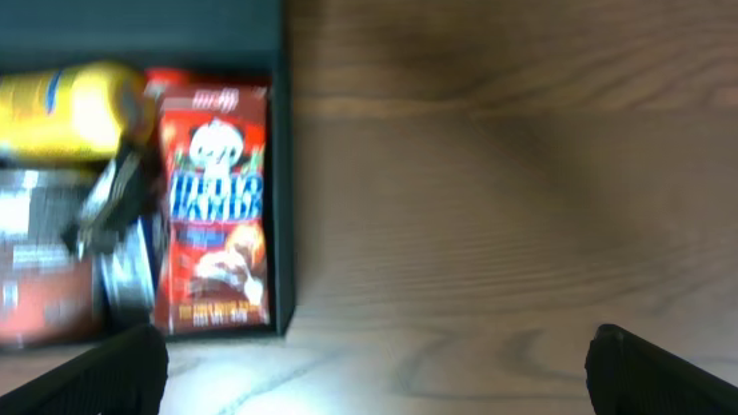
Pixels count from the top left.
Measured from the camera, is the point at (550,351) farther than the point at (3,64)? yes
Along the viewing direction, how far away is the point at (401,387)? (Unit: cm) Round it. The camera is 35 cm from the point at (401,387).
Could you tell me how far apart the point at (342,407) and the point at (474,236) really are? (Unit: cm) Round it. Looks like 17 cm.
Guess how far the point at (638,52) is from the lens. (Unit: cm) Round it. Around 37 cm.
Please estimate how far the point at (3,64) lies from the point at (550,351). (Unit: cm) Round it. That's roughly 44 cm.
